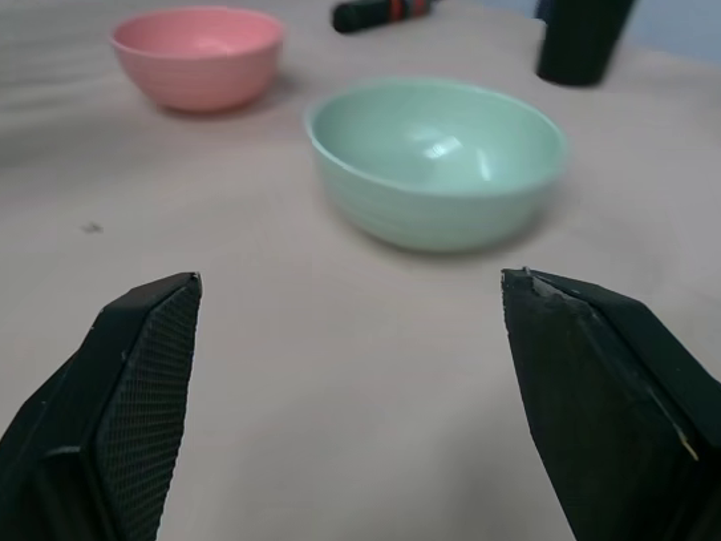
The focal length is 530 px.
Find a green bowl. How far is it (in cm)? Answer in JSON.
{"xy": [434, 160], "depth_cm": 31.9}
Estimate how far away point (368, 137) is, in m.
0.312
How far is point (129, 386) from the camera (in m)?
0.065
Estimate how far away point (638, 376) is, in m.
0.062
